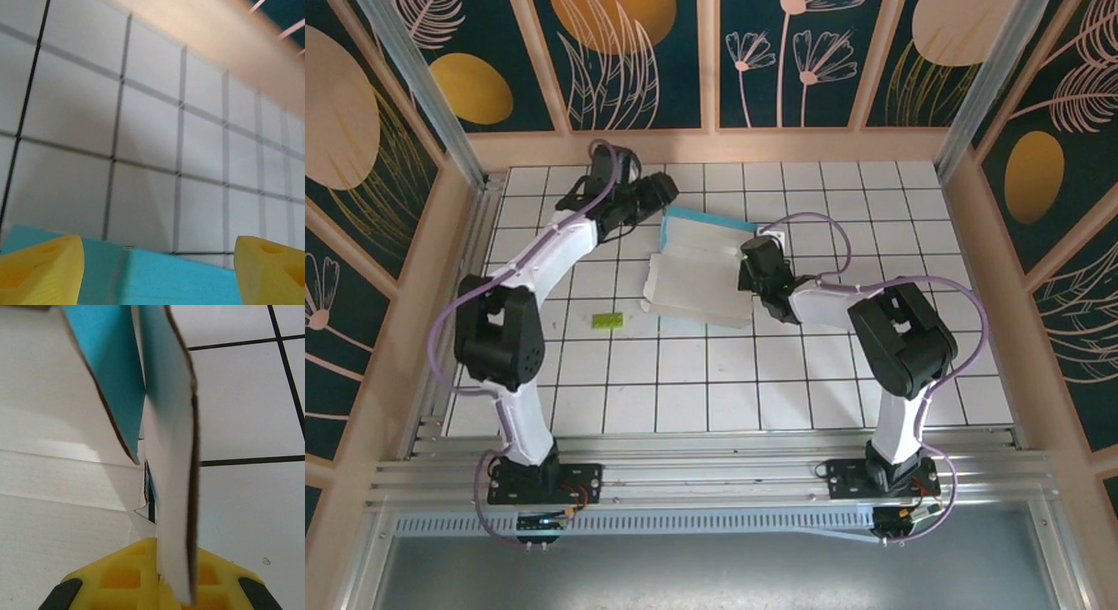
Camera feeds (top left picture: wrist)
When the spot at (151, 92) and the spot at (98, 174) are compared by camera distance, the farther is the spot at (151, 92).
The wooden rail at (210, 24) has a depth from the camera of 36.5 centimetres.
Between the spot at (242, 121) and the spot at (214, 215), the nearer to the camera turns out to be the spot at (214, 215).
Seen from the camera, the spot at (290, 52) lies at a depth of 40.9 centimetres.
